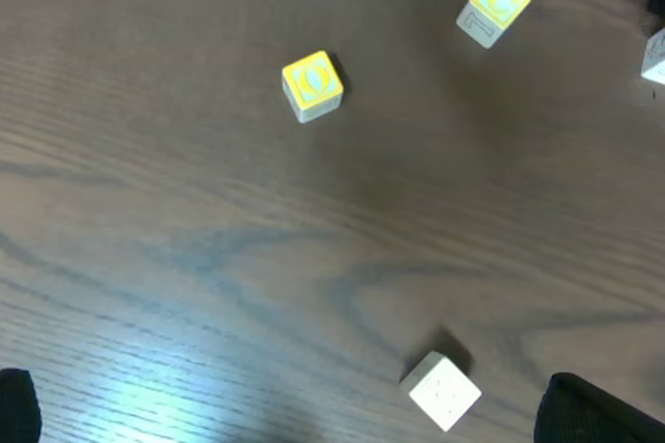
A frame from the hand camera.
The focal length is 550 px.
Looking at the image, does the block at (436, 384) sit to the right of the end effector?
yes

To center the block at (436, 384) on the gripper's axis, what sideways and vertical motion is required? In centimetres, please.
right 8.8 cm, then down 15.5 cm

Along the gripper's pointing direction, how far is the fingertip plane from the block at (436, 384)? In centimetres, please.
approx. 16.4 cm

